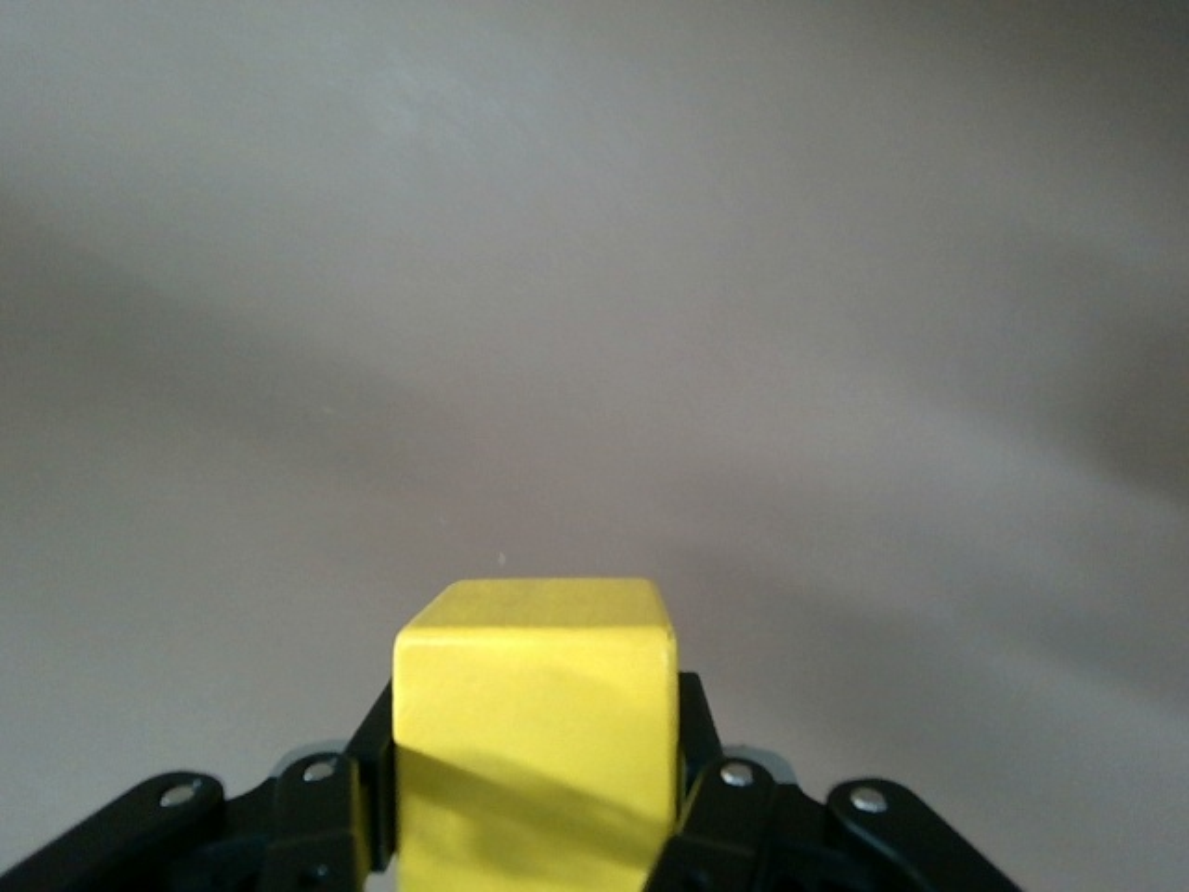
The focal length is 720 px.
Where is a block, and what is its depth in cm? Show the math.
Location: (534, 686)
Endpoints: (394, 735), (677, 735)
Span in pixels = 677 - 394 = 283 px
Physical span ≈ 5.0 cm
Distance = focal length × physical span / span in pixels = 720 × 5.0 / 283 = 12.7 cm
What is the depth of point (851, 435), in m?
0.375
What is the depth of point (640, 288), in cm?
37.3
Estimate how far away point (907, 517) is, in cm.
38.0
